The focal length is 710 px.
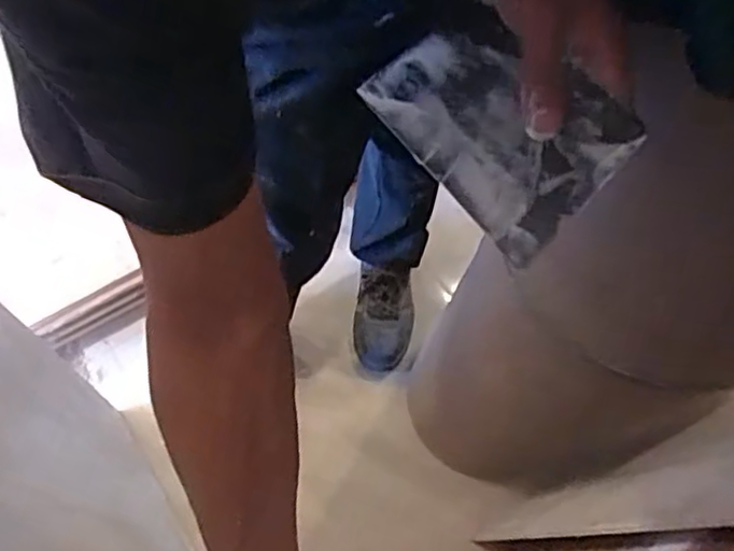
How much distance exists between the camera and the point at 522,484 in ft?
3.426

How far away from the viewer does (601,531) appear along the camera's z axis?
70.5cm

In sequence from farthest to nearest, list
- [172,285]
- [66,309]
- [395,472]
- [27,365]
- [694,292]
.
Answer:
[395,472], [66,309], [27,365], [694,292], [172,285]

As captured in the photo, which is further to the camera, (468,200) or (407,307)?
(407,307)

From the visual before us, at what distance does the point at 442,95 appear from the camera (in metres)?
0.409

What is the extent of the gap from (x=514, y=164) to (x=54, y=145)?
0.782 ft

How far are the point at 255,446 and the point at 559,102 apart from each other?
9.98 inches

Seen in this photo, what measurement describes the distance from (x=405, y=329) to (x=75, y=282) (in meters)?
0.563

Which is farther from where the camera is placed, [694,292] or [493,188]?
[694,292]

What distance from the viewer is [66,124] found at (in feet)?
1.061

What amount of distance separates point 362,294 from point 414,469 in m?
0.427

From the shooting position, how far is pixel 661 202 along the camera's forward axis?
0.536 meters

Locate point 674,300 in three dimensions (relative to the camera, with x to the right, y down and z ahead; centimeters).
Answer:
(23.0, 2.0, 56.3)

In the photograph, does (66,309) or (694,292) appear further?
(66,309)

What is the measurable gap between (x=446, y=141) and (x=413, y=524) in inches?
47.13

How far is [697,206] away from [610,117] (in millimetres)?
170

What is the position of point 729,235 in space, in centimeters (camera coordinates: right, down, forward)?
(24.7, -2.7, 51.8)

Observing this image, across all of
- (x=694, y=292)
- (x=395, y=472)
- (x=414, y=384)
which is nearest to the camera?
(x=694, y=292)

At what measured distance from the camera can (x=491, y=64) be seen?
40.2 cm

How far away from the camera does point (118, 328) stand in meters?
1.224

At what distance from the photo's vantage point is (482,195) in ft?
1.302

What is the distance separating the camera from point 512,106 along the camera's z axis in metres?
0.394

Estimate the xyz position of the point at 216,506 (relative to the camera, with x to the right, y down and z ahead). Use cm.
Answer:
(-9.0, 13.9, 41.4)
